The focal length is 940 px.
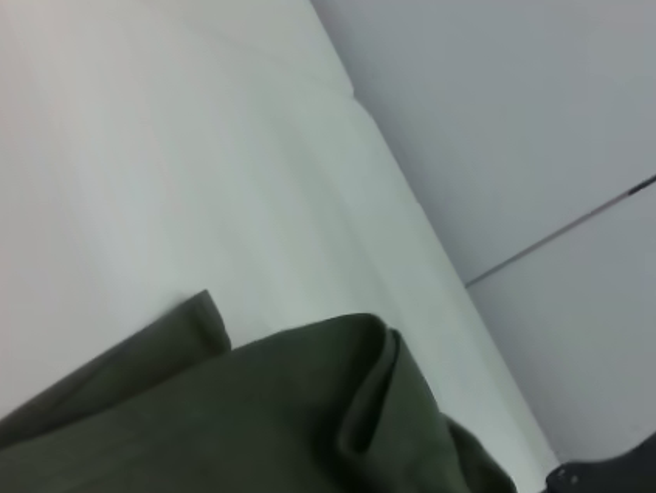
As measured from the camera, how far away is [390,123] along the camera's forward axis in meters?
0.880

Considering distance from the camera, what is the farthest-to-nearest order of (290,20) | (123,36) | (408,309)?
1. (290,20)
2. (408,309)
3. (123,36)

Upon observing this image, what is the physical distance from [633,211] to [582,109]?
0.320 ft

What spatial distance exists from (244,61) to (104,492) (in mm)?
431

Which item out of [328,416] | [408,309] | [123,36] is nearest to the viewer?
[328,416]

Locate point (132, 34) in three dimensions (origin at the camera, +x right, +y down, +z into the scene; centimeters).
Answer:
(-10.6, -11.4, 52.0)

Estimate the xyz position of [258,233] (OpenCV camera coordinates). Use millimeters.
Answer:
(-39, -7, 522)

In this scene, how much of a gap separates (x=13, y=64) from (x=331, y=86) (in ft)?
1.410

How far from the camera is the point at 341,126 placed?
77.3 cm

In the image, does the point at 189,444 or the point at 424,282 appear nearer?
the point at 189,444

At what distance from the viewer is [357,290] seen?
0.607m

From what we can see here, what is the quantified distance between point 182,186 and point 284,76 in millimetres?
258

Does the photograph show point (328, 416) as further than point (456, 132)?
No

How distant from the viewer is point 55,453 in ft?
0.866

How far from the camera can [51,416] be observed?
1.005ft

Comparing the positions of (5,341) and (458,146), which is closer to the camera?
(5,341)

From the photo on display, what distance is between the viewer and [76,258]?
36.7 cm

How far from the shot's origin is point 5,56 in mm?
401

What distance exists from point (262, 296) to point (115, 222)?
106mm

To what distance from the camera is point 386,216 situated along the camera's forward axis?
74.6cm

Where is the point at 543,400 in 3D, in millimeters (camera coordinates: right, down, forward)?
(190, 137, 831)

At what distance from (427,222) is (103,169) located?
464mm

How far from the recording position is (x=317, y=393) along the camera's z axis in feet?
1.331
